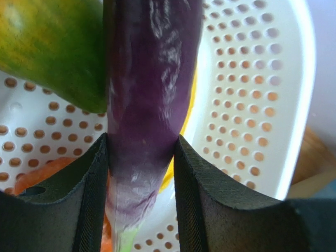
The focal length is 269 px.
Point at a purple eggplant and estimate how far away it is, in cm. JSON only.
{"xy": [148, 79], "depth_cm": 10.0}
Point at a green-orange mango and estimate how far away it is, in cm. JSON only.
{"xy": [31, 29], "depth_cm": 11.9}
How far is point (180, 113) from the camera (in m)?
0.116
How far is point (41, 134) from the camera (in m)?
0.190
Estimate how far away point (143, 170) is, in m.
0.126
